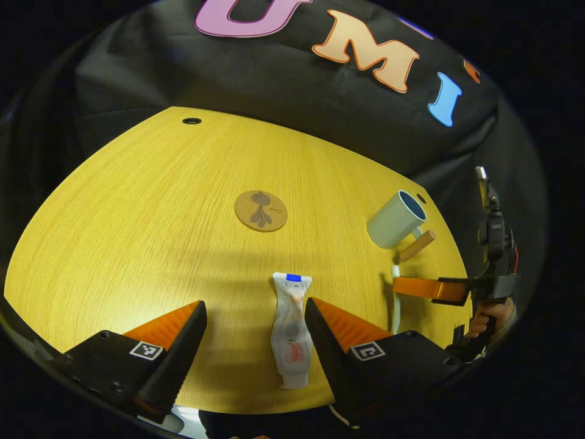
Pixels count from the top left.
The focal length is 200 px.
depth margin the surface at (x=340, y=183) over the surface at (x=126, y=166) ... 199 mm.
depth margin the surface at (x=380, y=121) over the surface at (x=152, y=257) ... 354 mm.
spatial distance the surface at (x=152, y=257) to the surface at (x=346, y=258) ... 267 mm.
distance camera to the surface at (x=362, y=265) ... 293 mm.
lens-to-surface at (x=346, y=258) distance ... 289 mm.
